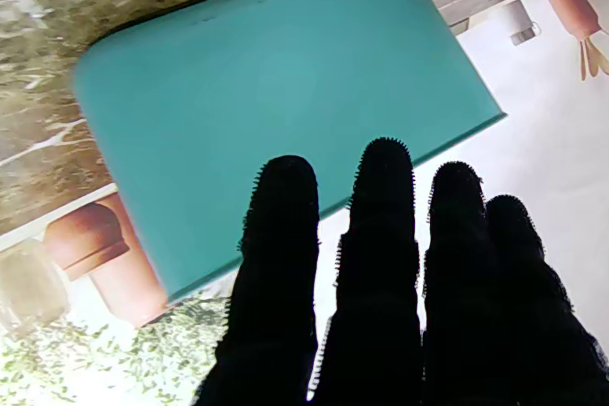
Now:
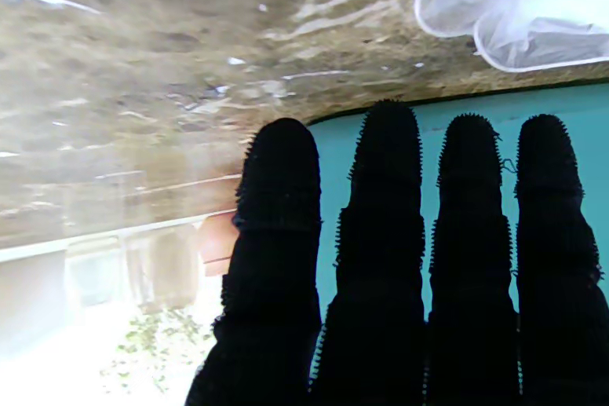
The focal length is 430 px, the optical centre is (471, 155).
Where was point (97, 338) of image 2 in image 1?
out of view
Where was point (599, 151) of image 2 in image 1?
[356, 10]
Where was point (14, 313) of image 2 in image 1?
out of view
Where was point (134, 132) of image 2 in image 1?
out of view
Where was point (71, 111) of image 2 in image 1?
out of view
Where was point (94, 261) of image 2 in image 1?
out of view
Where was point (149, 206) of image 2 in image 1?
out of view
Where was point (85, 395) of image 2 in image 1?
out of view
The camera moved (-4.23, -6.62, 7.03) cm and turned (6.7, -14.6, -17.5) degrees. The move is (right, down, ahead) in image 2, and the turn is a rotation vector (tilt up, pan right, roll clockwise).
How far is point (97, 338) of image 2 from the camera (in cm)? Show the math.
Same point in image 1: out of view, so can't triangulate
Depth by eye ≈ 50.6 cm
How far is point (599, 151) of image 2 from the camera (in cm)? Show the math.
Same point in image 1: (356, 10)
Lens distortion: small
With the camera's turn undone = (356, 10) rotated by (-6.7, 14.6, 17.5) degrees = (507, 56)
Parallax in y = 56 - 151 = -95 px
Pixels from centre = 56 - 155 = -99 px
Depth = (focal length × move down - pixels from centre × move ahead) / parallax = (430 × (-6.62) - (-99) × 7.03) / (-95) = (-2846.6 - (-695.97)) / (-95) = -2150.63 / (-95) = 22.6 cm
